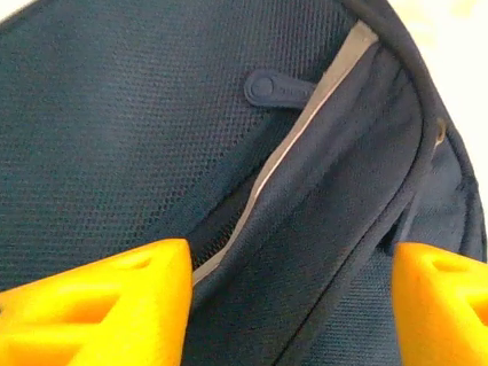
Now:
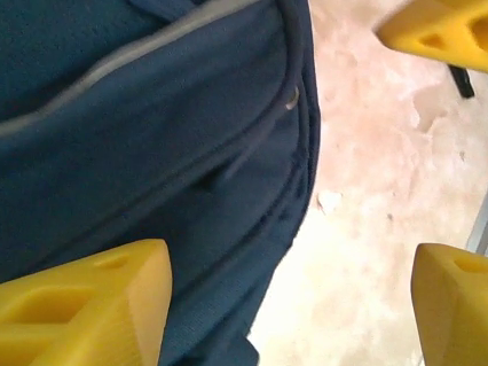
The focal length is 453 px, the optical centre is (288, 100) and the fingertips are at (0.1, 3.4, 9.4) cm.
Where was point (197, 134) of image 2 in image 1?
[356, 208]
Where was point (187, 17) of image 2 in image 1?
[309, 99]
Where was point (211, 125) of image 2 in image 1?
[366, 194]
